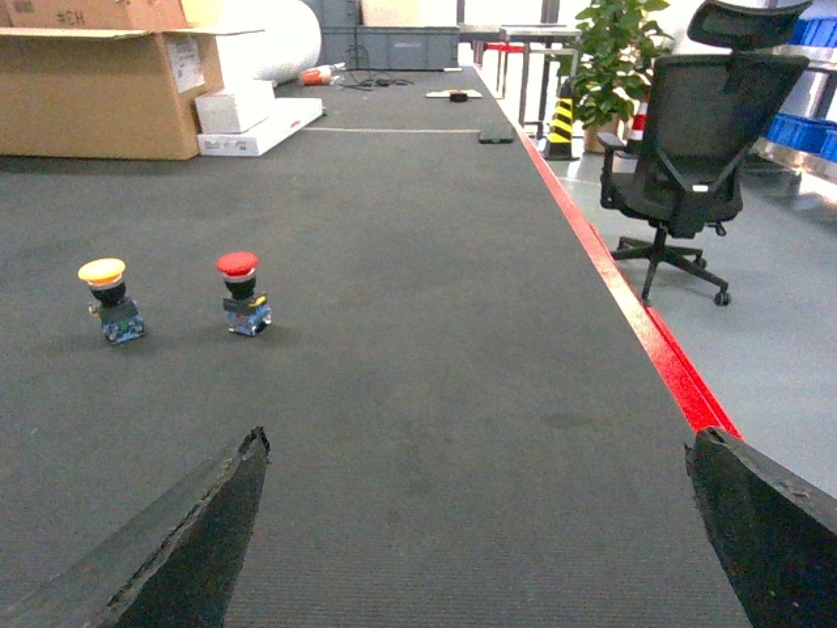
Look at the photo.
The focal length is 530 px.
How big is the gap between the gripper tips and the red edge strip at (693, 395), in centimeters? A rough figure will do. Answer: 43 cm
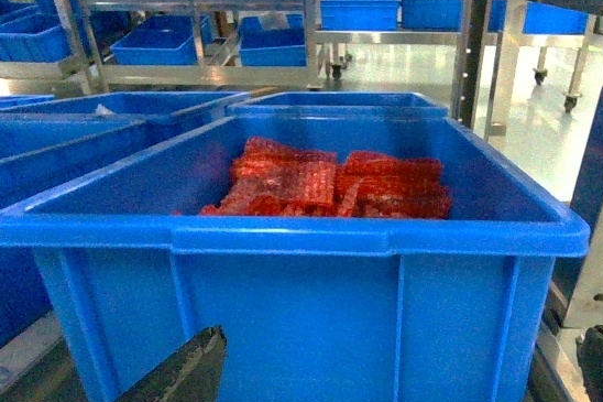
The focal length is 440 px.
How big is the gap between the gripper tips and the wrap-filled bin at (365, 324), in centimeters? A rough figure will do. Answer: 17 cm
